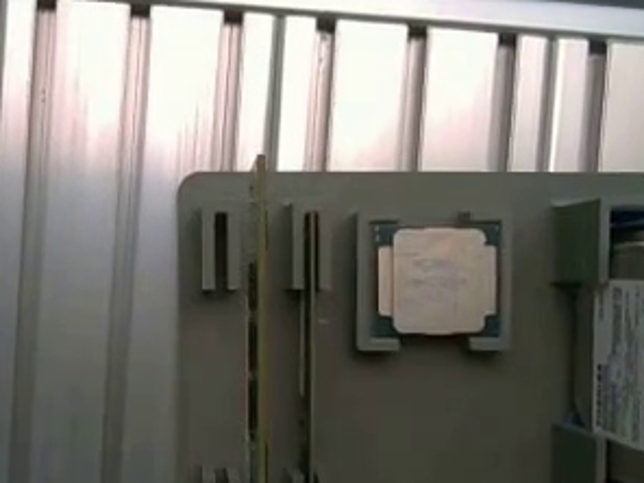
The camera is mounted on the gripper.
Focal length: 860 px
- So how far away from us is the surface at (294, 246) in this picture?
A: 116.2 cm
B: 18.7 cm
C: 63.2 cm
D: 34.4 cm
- D
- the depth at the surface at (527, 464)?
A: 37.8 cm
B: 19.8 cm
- A
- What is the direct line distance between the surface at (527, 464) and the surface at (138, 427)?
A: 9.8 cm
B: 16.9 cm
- B
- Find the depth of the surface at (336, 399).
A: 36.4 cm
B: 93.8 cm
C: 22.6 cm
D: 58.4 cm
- A
